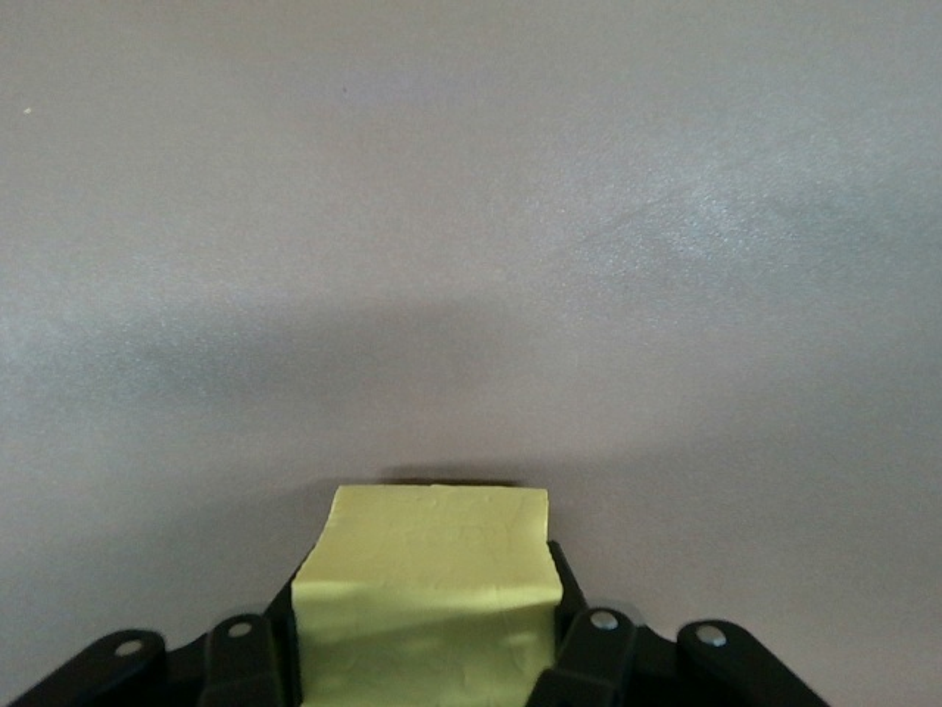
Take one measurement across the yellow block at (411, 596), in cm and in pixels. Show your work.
True size ≈ 5.7 cm
Opposite edges: (293, 596), (560, 596)
Size in pixels = 560 − 293 = 267 px
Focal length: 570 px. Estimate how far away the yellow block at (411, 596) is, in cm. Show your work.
Distance = focal length × true size ÷ size in pixels = 570 × 5.7 ÷ 267 = 12.2 cm
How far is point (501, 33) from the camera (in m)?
0.18
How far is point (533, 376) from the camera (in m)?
0.19
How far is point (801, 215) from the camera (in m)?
0.18
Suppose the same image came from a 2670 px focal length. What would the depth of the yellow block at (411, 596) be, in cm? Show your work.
Distance = focal length × true size ÷ size in pixels = 2670 × 5.7 ÷ 267 = 57.0 cm
